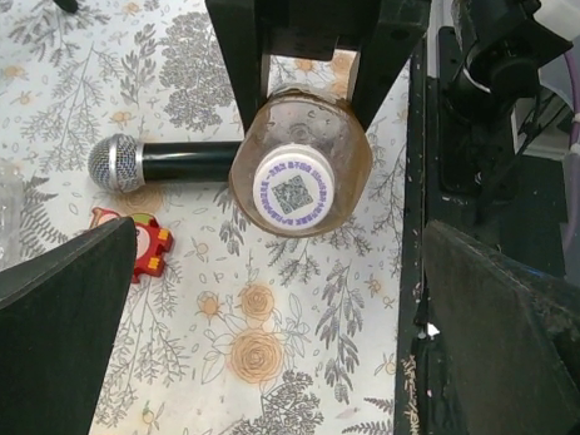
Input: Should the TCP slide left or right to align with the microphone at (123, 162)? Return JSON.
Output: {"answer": "left"}
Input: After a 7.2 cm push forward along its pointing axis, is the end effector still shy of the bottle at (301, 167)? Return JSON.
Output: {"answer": false}
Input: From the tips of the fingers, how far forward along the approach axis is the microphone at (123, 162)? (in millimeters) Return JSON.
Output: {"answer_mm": 180}
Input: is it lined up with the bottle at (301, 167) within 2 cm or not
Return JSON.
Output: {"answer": true}
